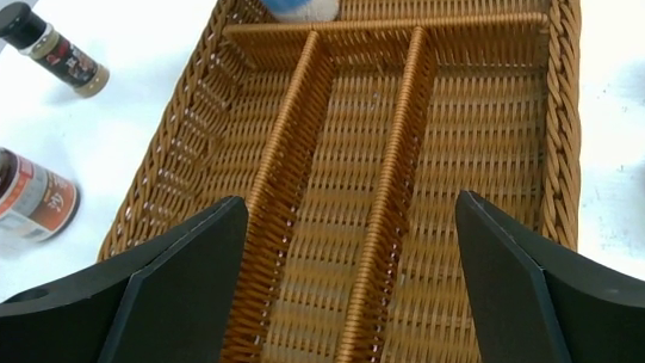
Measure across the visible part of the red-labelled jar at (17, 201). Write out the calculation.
Real size ≈ 5.8 cm
Edges: (5, 230), (34, 163)
Size in pixels = √((34 - 5)² + (230 - 163)²) = 73 px
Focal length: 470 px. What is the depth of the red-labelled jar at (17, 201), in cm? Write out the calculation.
Distance = focal length × real size / size in pixels = 470 × 5.8 / 73 = 37.3 cm
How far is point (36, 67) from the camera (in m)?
0.566
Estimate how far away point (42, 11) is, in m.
0.629
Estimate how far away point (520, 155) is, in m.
0.314
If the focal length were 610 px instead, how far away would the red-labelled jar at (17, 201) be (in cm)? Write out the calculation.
Distance = focal length × real size / size in pixels = 610 × 5.8 / 73 = 48.5 cm
